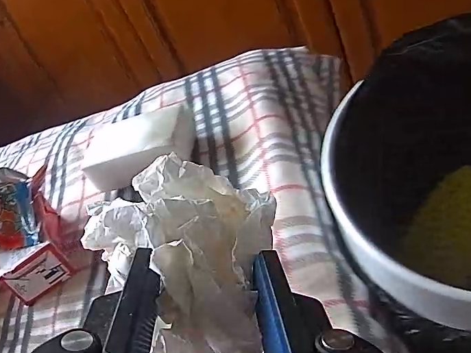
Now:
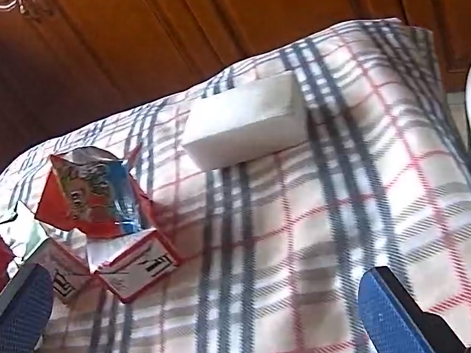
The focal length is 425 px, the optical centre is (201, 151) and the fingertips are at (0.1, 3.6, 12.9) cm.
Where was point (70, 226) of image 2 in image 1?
out of view
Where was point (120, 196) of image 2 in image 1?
[25, 213]
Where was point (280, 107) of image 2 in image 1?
[163, 139]
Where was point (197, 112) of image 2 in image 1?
[98, 139]
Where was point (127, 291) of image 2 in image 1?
[29, 295]
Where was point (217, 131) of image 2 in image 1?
[110, 158]
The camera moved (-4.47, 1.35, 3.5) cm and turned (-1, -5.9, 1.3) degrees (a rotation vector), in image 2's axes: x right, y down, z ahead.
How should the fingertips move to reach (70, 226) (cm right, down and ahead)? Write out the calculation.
Match in image 1: out of view, so can't triangulate
Estimated depth ≈ 27.6 cm
Right of the camera ≈ -8.9 cm
Down from the camera ≈ 5.1 cm
From the fingertips = (right, down, depth) - fingertips = (-8.9, 5.1, 27.6) - (0.1, 3.6, 12.9) = (-9.0, 1.5, 14.7) cm
Between the fingers? no
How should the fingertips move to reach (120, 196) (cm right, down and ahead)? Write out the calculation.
Match in image 1: (25, 213)
Lens distortion: too large to triangulate
Estimated depth ≈ 26.2 cm
Right of the camera = (x - centre x) * depth / focal length = (120 - 201) * 26.2 / 425 = -5.0 cm
Down from the camera = (y - centre y) * depth / focal length = (196 - 151) * 26.2 / 425 = 2.8 cm
From the fingertips = (right, down, depth) - fingertips = (-5.0, 2.8, 26.2) - (0.1, 3.6, 12.9) = (-5.1, -0.8, 13.3) cm
Between the fingers? no
